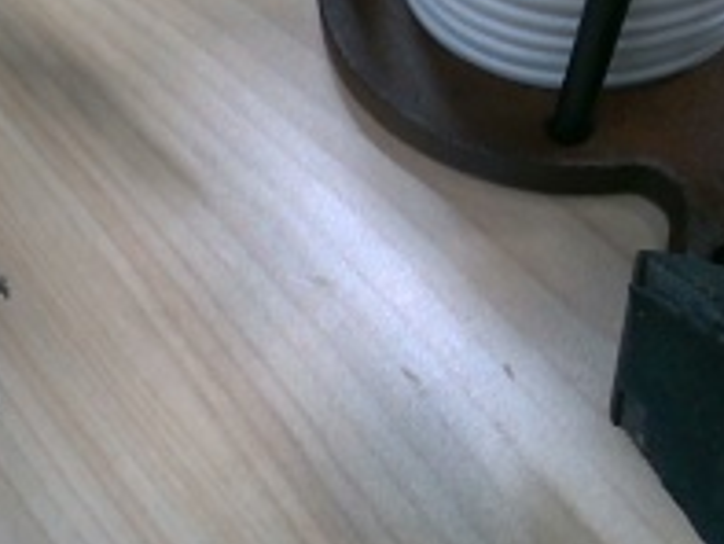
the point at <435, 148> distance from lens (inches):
7
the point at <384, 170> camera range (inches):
7
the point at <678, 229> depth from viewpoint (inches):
6
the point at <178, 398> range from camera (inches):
6
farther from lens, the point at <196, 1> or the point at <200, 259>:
point at <196, 1>
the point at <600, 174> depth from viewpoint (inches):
6
